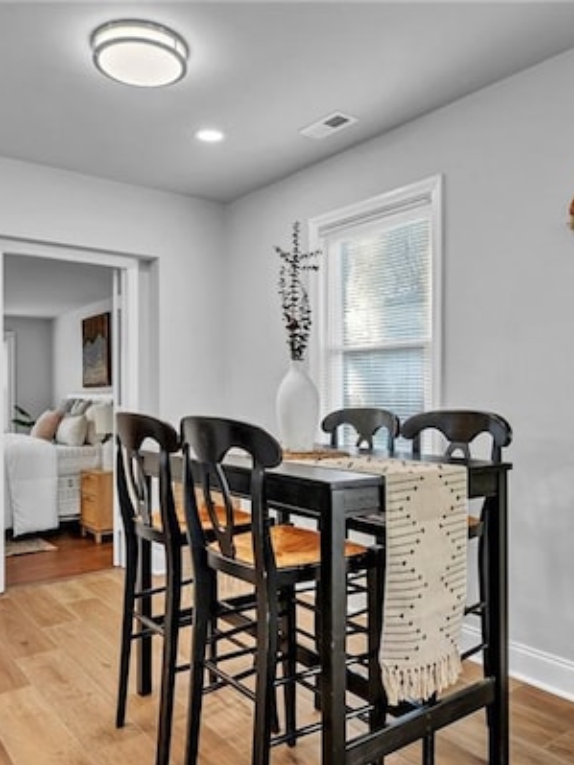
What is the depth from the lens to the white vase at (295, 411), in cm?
244.5
